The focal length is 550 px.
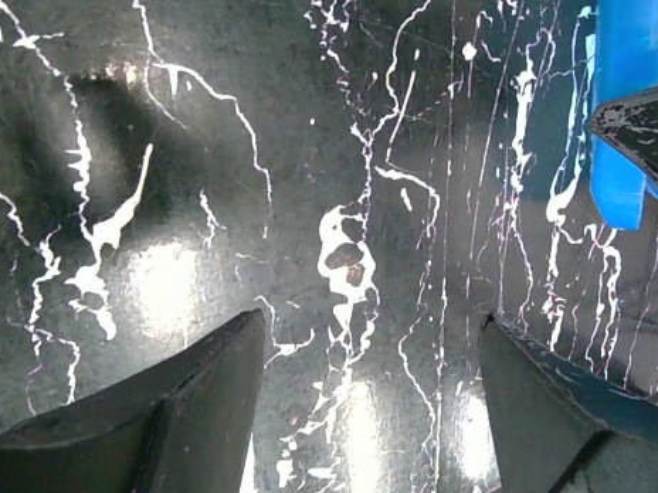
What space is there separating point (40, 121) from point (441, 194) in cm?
15.0

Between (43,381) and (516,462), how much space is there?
147 mm

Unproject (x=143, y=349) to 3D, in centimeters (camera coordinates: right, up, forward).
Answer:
(-6.3, -3.5, 19.4)

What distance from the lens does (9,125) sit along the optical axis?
15.6cm

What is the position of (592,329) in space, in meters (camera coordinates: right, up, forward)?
(0.164, -0.052, 0.330)

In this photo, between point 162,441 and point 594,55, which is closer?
point 162,441

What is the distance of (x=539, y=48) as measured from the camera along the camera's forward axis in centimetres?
23.9

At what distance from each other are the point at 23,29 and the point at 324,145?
0.313 feet

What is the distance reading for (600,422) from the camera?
7.3 centimetres

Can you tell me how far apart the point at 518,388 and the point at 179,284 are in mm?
124

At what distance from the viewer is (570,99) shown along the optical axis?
25.8 cm

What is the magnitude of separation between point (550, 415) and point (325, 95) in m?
0.142

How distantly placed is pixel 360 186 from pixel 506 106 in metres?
0.080

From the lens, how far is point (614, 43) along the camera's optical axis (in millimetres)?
225

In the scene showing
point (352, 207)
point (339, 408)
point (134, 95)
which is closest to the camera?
point (134, 95)

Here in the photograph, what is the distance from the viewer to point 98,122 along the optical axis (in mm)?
166

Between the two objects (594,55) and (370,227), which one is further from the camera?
(594,55)

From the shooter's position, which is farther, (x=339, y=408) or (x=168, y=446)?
(x=339, y=408)

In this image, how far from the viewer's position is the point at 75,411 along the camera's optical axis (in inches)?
3.29

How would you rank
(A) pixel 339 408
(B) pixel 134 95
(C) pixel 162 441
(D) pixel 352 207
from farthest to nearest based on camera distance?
(A) pixel 339 408 → (D) pixel 352 207 → (B) pixel 134 95 → (C) pixel 162 441

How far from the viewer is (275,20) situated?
0.181m

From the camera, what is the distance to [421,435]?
0.280 meters

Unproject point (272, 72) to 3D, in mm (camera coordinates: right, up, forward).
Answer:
(-18, 57, 186)
